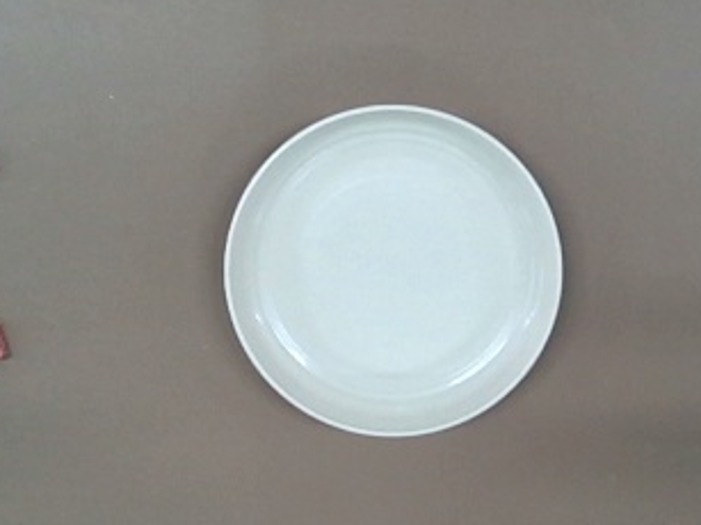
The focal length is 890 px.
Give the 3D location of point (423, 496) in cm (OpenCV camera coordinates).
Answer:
(4.8, 15.2, 56.7)

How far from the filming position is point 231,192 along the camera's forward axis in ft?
1.773

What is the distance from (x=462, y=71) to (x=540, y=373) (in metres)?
0.190

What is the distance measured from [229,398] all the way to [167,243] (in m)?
0.105

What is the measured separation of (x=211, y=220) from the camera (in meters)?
0.544

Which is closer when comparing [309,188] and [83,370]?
[309,188]

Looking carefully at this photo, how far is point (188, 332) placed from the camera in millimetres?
557

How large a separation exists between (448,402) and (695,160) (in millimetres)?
208

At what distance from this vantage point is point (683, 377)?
542mm

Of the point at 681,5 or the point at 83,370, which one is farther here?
the point at 83,370

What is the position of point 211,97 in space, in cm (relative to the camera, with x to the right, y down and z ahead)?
(-8.2, -9.7, 53.1)

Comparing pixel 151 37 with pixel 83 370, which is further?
pixel 83 370

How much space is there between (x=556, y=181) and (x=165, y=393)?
0.277m

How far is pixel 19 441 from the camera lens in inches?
22.73

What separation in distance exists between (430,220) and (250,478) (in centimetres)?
20.5

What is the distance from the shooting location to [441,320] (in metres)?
0.541

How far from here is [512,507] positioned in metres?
0.564

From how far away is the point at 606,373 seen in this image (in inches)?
21.45

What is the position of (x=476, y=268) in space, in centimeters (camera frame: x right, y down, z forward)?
(7.6, 0.4, 53.4)

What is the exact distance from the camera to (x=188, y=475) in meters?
0.574

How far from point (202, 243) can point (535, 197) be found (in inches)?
7.96
